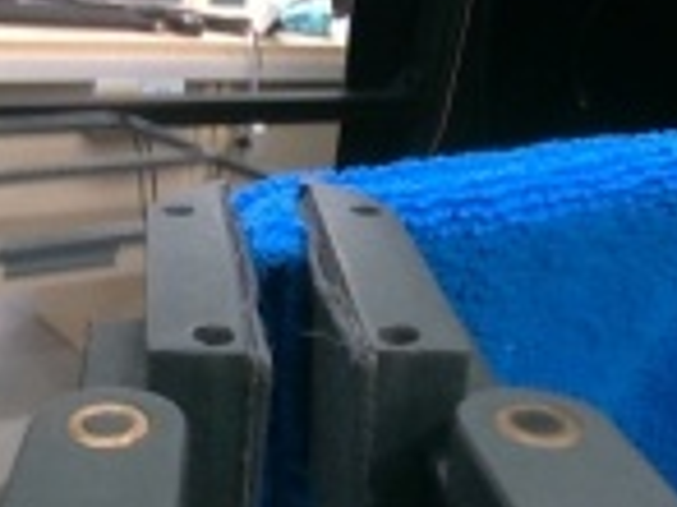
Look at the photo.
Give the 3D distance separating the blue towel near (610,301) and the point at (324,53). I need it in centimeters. about 172.2 cm
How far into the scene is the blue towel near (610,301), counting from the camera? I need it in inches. about 6.0 in
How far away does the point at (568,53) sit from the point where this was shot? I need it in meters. about 1.608 m
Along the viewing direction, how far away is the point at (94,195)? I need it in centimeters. about 163.8 cm
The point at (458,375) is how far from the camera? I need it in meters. about 0.078 m
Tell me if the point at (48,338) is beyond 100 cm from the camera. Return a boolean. true
